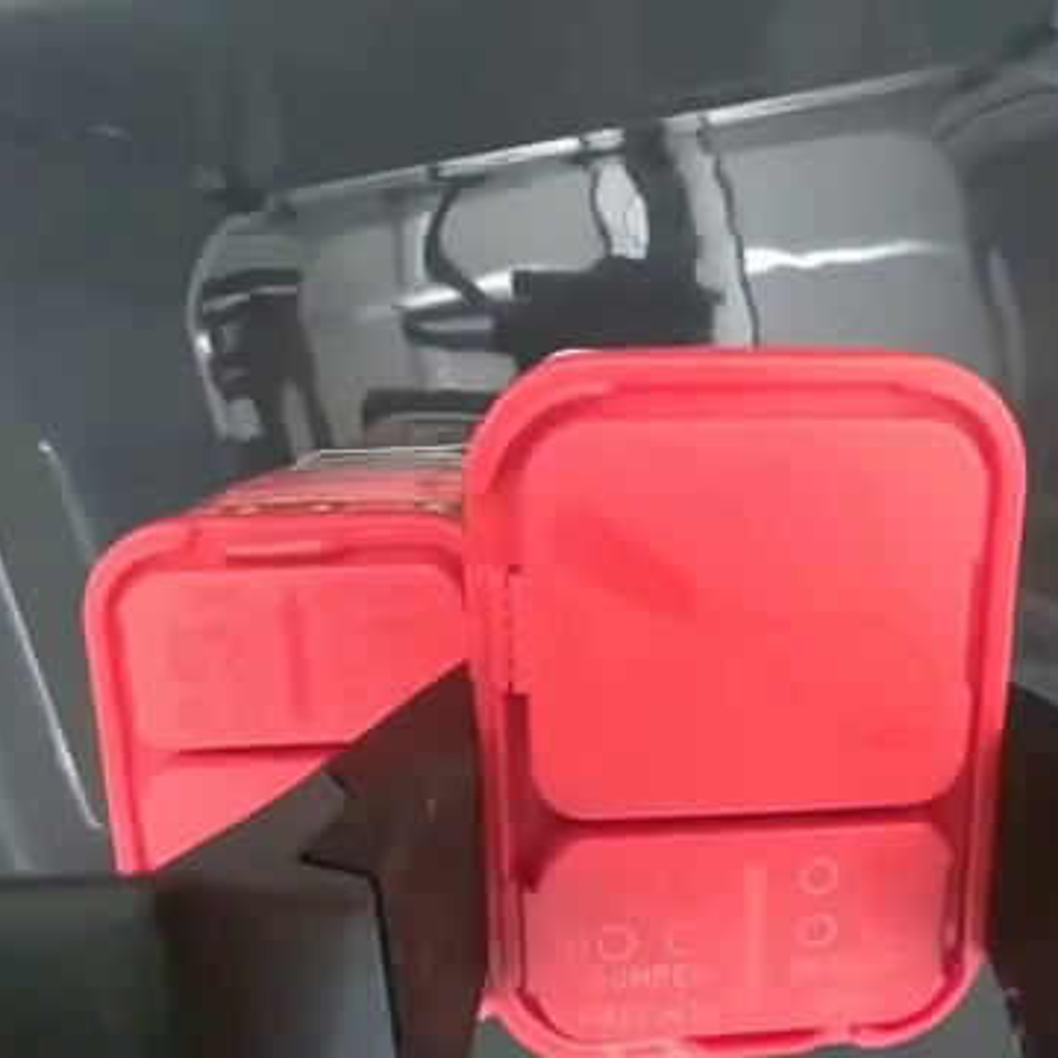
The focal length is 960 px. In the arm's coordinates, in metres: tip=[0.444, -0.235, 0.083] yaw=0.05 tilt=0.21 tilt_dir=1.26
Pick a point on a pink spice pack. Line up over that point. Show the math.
Pink spice pack: at (736, 692)
Spot straight below the gripper: (749, 694)
Gap right in the image: about -0.007 m
Gap up in the image: about 0.009 m
Image right, in the arm's axes = (cos(yaw), sin(yaw)) = (cos(0.05), sin(0.05)) = (0.999, 0.050)
Image up, in the arm's axes = (-sin(yaw), cos(yaw)) = (-0.050, 0.999)
Move = gap right * image right + gap up * image up = -0.007 * (0.999, 0.050) + 0.009 * (-0.050, 0.999) = (-0.007, 0.009) m
New position = tip + move = (0.444, -0.235) + (-0.007, 0.009) = (0.437, -0.226) m
Distance to move = sqrt((-0.007)^2 + 0.009^2) = 0.011 m
Lined up already (within 0.02 m)? 0.011 < 0.02, so yes
